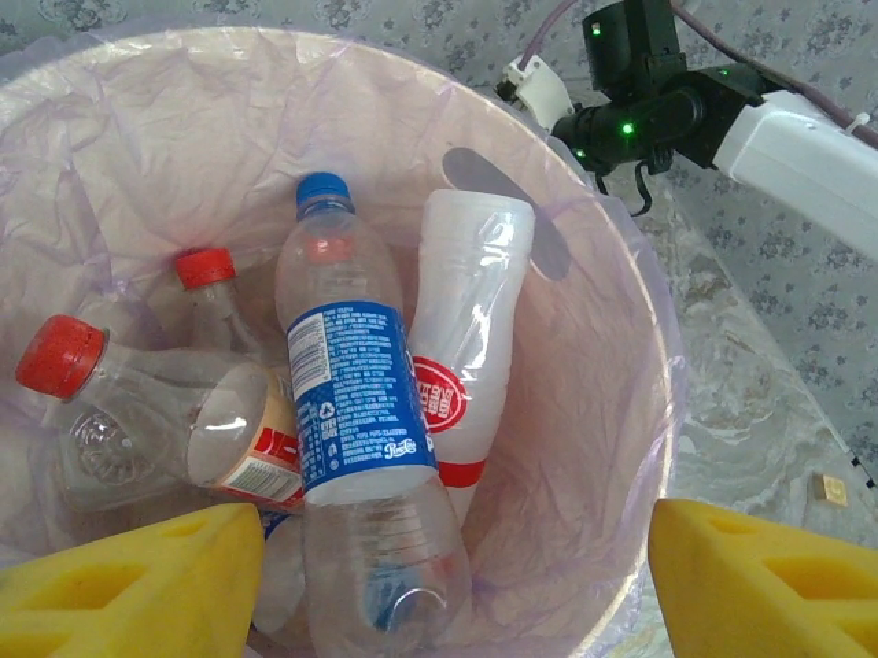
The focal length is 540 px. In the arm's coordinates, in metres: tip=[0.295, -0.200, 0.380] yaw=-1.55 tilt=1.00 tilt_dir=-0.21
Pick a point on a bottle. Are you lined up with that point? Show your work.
Bottle: pixel (386, 555)
Where the gripper would land if lowered straight down: (338, 582)
Error right in the image ≈ 0.015 m
Error up in the image ≈ 0.010 m
Image right, in the arm's axes = (cos(yaw), sin(yaw)) = (cos(-1.55), sin(-1.55)) = (0.021, -1.000)
Image up, in the arm's axes = (-sin(yaw), cos(yaw)) = (1.000, 0.021)
Move = error right × image right + error up × image up = 0.015 × (0.021, -1.000) + 0.010 × (1.000, 0.021) = (0.010, -0.015) m
Goal = tip + move = (0.295, -0.200) + (0.010, -0.015) = (0.305, -0.215) m
Length of the move = √(0.010² + (-0.015)²) = 0.018 m
Lined up (within 0.02 m)? 0.018 < 0.02, so yes
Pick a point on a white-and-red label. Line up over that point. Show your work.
White-and-red label: pixel (441, 390)
Where the gripper would land if lowered straight down: (338, 582)
Error right in the image ≈ 0.041 m
Error up in the image ≈ 0.085 m
Image right, in the arm's axes = (cos(yaw), sin(yaw)) = (cos(-1.55), sin(-1.55)) = (0.021, -1.000)
Image up, in the arm's axes = (-sin(yaw), cos(yaw)) = (1.000, 0.021)
Move = error right × image right + error up × image up = 0.041 × (0.021, -1.000) + 0.085 × (1.000, 0.021) = (0.086, -0.039) m
Goal = tip + move = (0.295, -0.200) + (0.086, -0.039) = (0.381, -0.239) m
Length of the move = √(0.086² + (-0.039)²) = 0.094 m
Lined up before moving (within 0.02 m)? 0.094 ≥ 0.02, so no
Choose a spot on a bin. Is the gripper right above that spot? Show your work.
Bin: pixel (154, 144)
Where the gripper would land if lowered straight down: (338, 582)
Error right in the image ≈ -0.102 m
Error up in the image ≈ 0.170 m
Image right, in the arm's axes = (cos(yaw), sin(yaw)) = (cos(-1.55), sin(-1.55)) = (0.021, -1.000)
Image up, in the arm's axes = (-sin(yaw), cos(yaw)) = (1.000, 0.021)
Move = error right × image right + error up × image up = -0.102 × (0.021, -1.000) + 0.170 × (1.000, 0.021) = (0.168, 0.106) m
Goal = tip + move = (0.295, -0.200) + (0.168, 0.106) = (0.463, -0.094) m
Length of the move = √(0.168² + 0.106²) = 0.199 m
Lined up (within 0.02 m)? 0.199 ≥ 0.02, so no
